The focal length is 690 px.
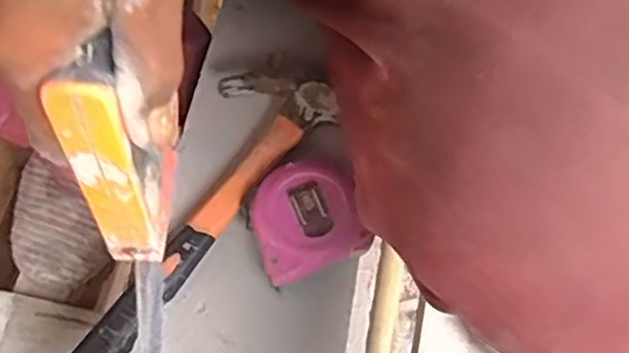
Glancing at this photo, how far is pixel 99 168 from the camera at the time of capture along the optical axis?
0.250m

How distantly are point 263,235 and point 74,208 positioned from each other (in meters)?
0.189

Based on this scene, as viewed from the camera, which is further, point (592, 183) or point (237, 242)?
point (237, 242)

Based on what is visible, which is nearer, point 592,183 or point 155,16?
point 592,183

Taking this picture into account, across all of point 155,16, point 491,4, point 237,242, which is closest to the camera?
point 491,4

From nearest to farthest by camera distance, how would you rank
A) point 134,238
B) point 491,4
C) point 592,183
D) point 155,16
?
point 592,183 → point 491,4 → point 155,16 → point 134,238

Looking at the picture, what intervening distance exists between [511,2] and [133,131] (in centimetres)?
13.1

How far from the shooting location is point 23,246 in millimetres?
550

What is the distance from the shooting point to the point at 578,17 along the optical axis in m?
0.176

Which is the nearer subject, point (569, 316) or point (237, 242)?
point (569, 316)

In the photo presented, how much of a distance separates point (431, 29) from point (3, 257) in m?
0.794

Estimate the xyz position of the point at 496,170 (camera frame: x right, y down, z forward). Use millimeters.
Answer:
(43, -2, 166)

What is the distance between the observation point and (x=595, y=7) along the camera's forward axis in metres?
0.179

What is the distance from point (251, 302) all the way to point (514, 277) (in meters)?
0.332

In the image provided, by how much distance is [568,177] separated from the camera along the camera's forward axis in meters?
0.162

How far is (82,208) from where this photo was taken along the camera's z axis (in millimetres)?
561

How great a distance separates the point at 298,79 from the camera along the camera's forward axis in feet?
1.693

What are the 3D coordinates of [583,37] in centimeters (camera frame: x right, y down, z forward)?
(6.6, -3.4, 17.1)

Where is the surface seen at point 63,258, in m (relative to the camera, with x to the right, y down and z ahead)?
(-0.199, 0.064, 0.549)

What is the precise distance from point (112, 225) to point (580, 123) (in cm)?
19.4

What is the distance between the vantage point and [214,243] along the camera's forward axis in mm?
488

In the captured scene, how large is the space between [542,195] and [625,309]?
3.4 centimetres

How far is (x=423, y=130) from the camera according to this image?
182 mm
